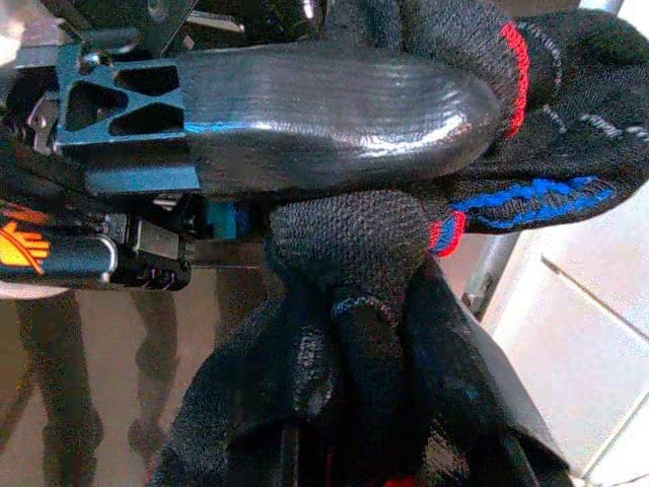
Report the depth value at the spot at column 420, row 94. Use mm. 63 mm
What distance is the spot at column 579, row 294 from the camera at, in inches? 11.5 in
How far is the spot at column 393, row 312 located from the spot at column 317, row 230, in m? 0.018 m
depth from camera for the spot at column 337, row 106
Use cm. 6.2 cm
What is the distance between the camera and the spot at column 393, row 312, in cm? 6.7 cm
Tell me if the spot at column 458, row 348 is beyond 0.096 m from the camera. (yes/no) no
